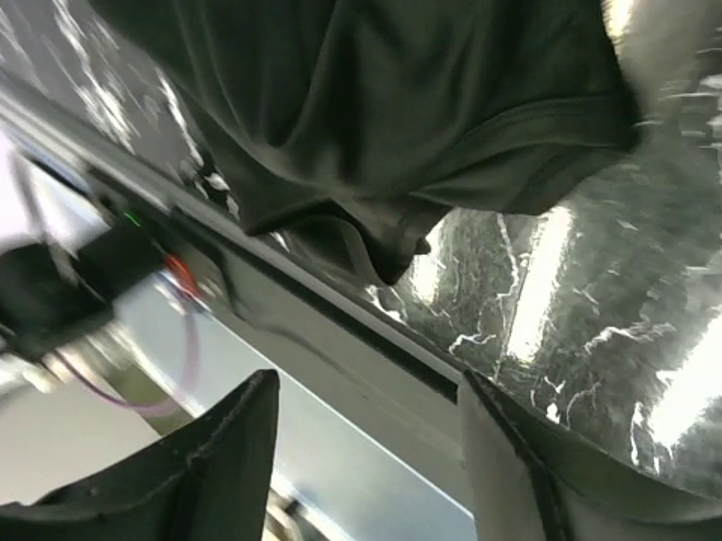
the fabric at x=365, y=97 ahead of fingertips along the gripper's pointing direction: 3 inches
